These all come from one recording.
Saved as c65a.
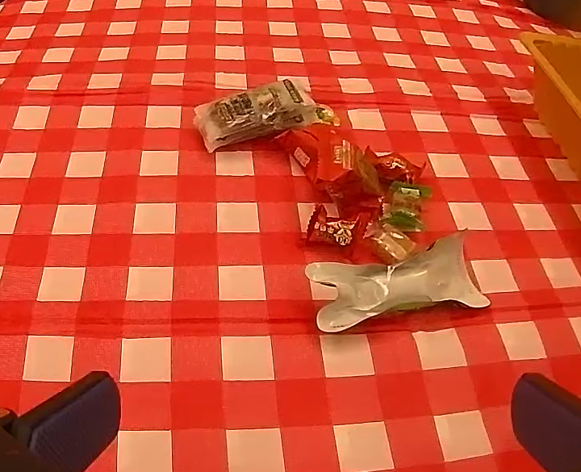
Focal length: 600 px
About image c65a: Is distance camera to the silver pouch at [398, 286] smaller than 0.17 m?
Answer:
No.
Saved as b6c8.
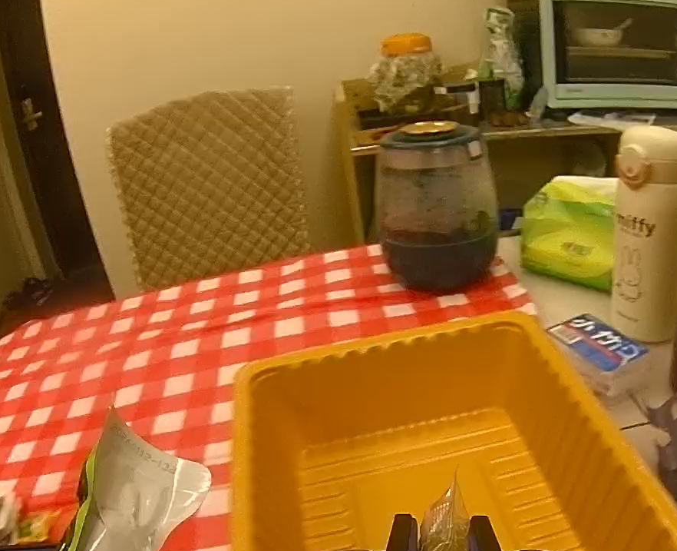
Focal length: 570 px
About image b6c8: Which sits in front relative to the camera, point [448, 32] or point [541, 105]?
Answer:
Point [541, 105].
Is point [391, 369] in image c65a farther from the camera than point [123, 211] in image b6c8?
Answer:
No.
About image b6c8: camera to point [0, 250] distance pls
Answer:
~2.787 m.
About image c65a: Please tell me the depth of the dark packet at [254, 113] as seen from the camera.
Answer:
~0.438 m.
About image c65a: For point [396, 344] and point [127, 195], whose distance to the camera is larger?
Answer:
Point [127, 195].
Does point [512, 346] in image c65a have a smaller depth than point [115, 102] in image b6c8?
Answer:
Yes.
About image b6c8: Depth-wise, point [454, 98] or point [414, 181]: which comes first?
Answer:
Point [414, 181].
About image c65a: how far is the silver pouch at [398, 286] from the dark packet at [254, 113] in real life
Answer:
~0.177 m.
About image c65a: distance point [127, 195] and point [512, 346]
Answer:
~0.271 m.
